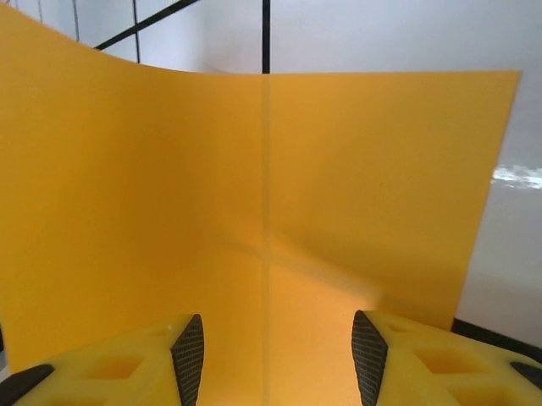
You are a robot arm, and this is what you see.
(1) distance from camera to the point at <190, 98>?
A) 13.6 cm
B) 20.2 cm
C) 30.1 cm
Solution: A) 13.6 cm
(2) Does the creased sheet at <271, 169> lie beyond 20 cm of the camera?
A) No
B) Yes
Solution: A) No
(3) Depth reading at the point at <469, 258>?
A) 7.6 cm
B) 4.9 cm
Solution: A) 7.6 cm
(4) Say the depth of the point at <143, 372>.
A) 1.9 cm
B) 3.4 cm
C) 1.0 cm
D) 6.2 cm
Solution: D) 6.2 cm
